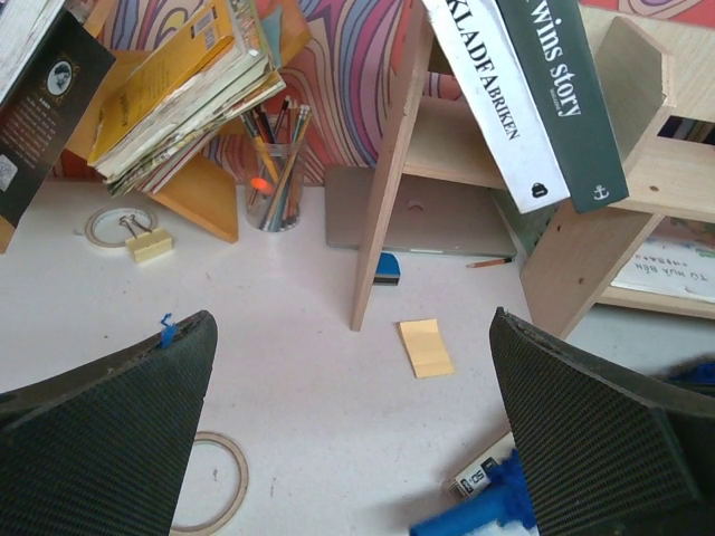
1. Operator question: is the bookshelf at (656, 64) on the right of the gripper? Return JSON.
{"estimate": true}
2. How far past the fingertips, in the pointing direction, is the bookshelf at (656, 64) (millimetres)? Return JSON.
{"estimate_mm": 261}
